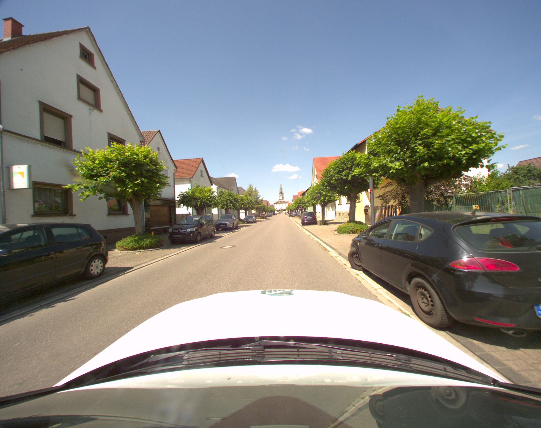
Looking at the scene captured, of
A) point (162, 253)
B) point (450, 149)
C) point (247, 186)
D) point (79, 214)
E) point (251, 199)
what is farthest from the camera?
point (247, 186)

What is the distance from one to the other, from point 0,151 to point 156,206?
9740mm

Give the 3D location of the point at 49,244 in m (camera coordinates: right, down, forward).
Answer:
(-4.96, 0.69, 4.46)

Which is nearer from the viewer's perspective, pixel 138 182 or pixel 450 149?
pixel 450 149

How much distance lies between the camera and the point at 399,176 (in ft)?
18.6

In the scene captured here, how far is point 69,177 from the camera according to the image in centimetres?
998

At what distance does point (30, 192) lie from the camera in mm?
8407

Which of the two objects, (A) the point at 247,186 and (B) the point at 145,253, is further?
(A) the point at 247,186

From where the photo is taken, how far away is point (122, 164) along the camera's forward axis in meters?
8.91

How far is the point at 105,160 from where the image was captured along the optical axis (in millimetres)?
8660

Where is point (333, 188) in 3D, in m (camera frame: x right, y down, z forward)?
(4.03, -1.63, 13.67)

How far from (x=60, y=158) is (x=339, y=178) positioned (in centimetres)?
1407

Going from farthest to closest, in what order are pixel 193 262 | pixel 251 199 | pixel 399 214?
pixel 251 199 → pixel 193 262 → pixel 399 214

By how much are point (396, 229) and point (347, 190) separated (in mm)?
8977

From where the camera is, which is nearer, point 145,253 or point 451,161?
point 451,161

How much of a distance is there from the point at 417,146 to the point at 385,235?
8.77 feet

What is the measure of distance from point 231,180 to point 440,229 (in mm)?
42797

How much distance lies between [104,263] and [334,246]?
26.5ft

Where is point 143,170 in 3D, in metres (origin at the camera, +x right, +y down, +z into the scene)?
(-6.20, -1.99, 9.61)

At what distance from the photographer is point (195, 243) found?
11.7m

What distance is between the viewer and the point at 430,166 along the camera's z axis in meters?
5.87

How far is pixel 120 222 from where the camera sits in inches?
512

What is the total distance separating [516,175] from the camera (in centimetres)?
3307
